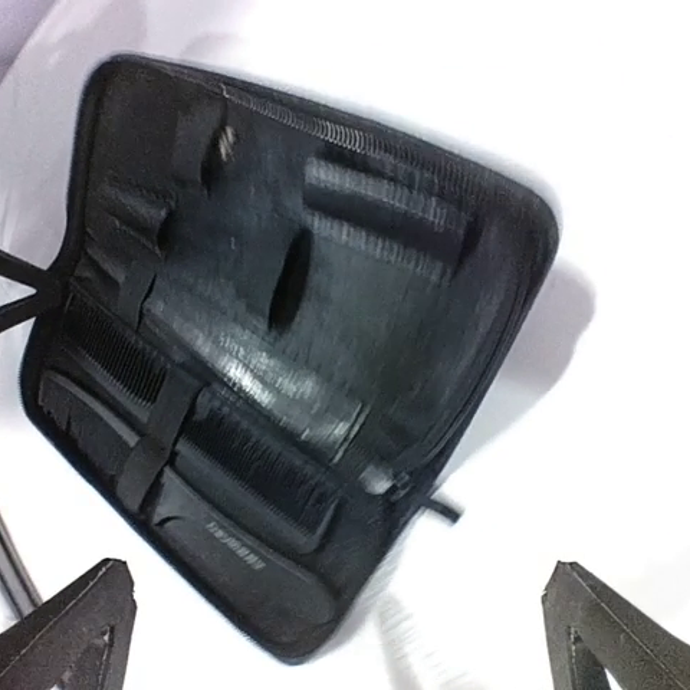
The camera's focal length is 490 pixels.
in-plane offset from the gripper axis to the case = Left: 0.6 in and up: 1.2 in
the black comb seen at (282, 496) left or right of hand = Left
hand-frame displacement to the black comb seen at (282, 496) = Left: 0.9 in, down: 1.7 in and forward: 3.0 in
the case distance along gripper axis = 4.1 in
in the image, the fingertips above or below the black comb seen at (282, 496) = Below
